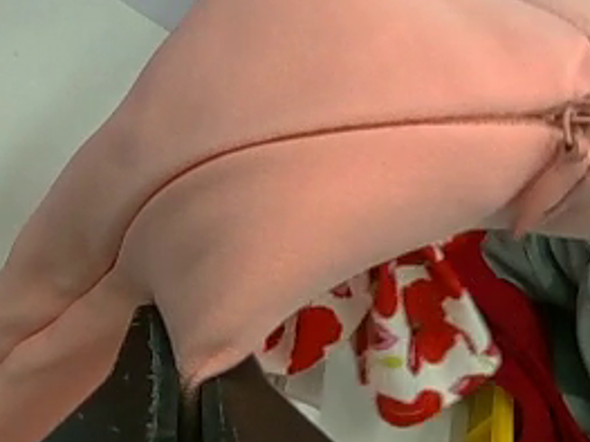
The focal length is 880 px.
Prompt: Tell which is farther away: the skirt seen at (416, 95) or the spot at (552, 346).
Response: spot at (552, 346)

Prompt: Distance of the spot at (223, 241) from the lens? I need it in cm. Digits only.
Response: 11.8

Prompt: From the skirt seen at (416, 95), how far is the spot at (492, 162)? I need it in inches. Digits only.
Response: 0.5

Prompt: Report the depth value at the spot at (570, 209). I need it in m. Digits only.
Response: 0.123

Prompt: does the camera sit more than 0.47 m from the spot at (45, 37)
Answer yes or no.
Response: Yes

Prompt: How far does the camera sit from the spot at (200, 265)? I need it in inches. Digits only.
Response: 4.7

